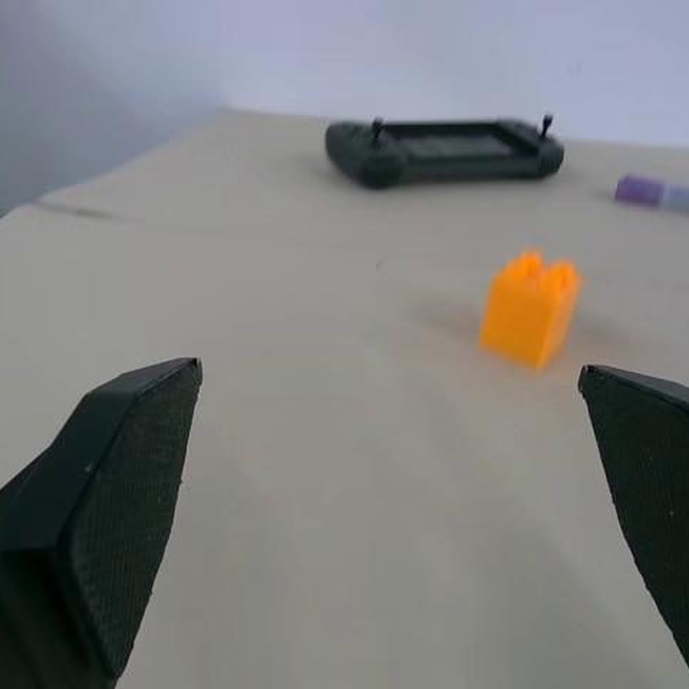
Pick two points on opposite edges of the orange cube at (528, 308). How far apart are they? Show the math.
Real size ≈ 4.2 cm
Edge pixels: (486, 297), (571, 320)
Apparent size = sqrt((571 - 486)^2 + (320 - 297)^2) = 88 px
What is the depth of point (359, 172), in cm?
46.1
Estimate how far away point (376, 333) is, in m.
0.268
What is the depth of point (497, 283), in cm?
25.4
